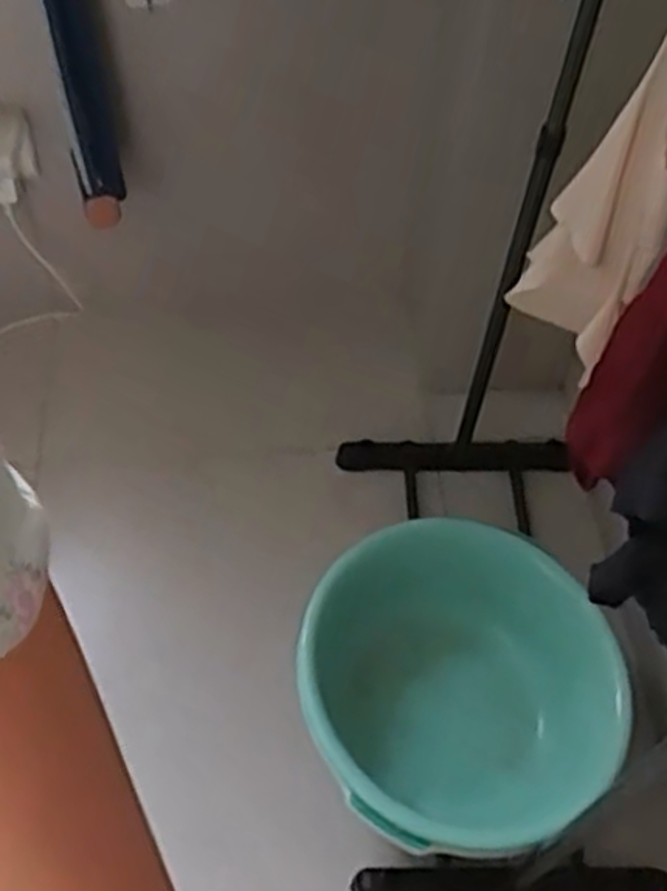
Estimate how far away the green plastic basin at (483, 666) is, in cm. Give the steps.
Endpoints: (470, 519), (470, 859)
Actual size ~ 41.2 cm
Size in the image = 859 - 519 = 340 px
Focal length ~ 980 px
Depth = focal length * actual size / size in the image = 980 * 41.2 / 340 = 118.8 cm
